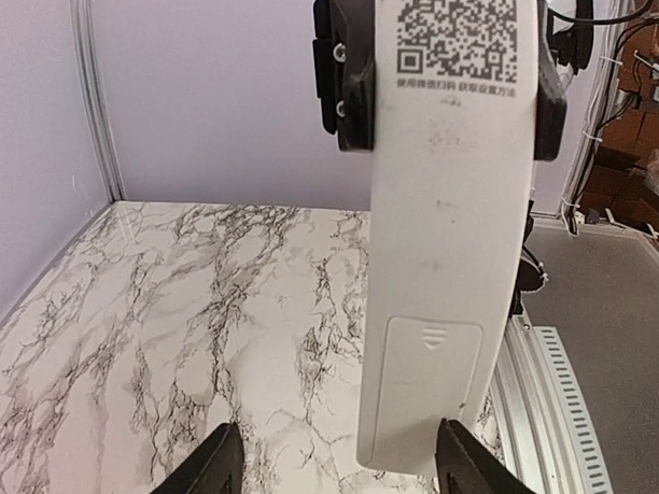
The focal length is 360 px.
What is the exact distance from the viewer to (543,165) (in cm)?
64.0

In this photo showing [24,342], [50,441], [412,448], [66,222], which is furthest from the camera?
[66,222]

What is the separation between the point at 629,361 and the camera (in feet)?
1.230

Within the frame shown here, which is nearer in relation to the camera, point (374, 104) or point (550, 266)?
point (374, 104)

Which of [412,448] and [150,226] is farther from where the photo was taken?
[150,226]

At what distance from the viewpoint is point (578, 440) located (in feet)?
0.972

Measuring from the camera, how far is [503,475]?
0.059m

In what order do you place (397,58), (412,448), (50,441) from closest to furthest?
(397,58), (412,448), (50,441)

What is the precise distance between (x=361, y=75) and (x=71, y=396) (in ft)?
1.518

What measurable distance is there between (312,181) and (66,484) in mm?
629

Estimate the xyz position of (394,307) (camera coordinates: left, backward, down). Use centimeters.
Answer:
(-1.6, -8.7, 1.5)

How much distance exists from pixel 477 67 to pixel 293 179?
0.651 meters

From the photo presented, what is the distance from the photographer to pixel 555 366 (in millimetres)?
384

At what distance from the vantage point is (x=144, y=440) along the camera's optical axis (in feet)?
1.006

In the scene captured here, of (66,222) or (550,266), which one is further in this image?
(66,222)

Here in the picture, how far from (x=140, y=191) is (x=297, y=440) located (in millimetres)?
673

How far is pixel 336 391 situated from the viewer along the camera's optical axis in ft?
1.222

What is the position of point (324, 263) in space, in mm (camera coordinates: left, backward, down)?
(7, -554, 25)

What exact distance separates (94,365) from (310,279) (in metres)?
0.324

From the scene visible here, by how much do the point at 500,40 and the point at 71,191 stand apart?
78.6cm

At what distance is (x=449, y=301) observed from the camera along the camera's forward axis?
0.270ft

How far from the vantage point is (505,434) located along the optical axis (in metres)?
0.318

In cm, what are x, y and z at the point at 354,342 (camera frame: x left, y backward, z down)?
(-3.0, -42.8, 11.5)
